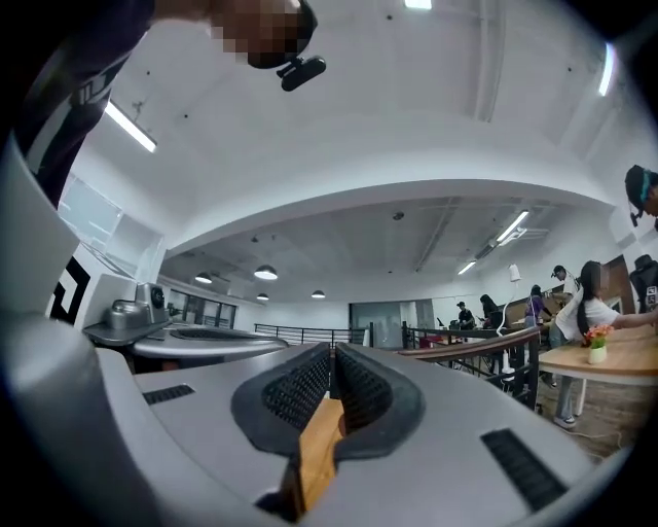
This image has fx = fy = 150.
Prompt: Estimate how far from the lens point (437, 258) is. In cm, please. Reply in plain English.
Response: The depth of point (437, 258) is 570.7 cm.

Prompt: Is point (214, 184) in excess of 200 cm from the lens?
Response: yes

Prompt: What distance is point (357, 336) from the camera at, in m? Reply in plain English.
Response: Seen from the camera, point (357, 336) lies at a depth of 7.318 m.

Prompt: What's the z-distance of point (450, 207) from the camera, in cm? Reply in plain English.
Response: Relative to the camera, point (450, 207) sits at a depth of 309.2 cm.

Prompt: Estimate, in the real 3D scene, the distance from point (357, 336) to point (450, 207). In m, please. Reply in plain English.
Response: A string stretched from point (357, 336) to point (450, 207) would measure 6.689 m.

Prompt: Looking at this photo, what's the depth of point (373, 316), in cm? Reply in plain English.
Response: From the viewpoint of this photo, point (373, 316) is 750.3 cm away.

